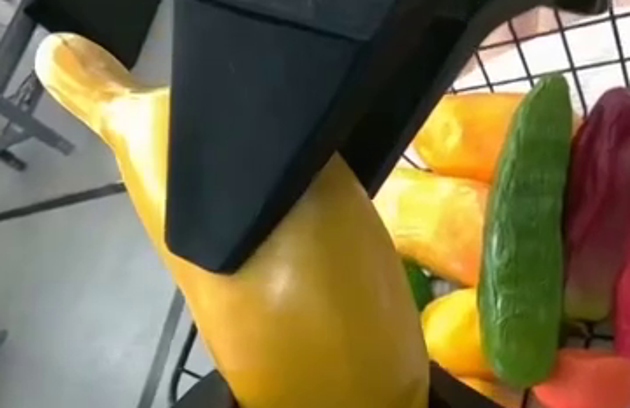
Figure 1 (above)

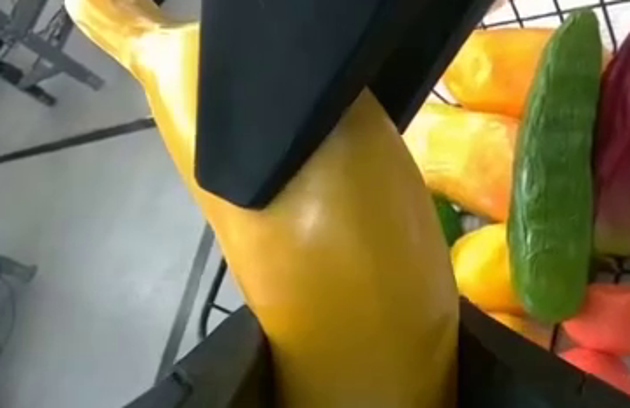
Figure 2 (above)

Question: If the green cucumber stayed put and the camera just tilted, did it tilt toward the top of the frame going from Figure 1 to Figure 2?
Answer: no

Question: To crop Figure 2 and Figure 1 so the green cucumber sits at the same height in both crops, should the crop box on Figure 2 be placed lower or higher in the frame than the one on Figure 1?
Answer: higher

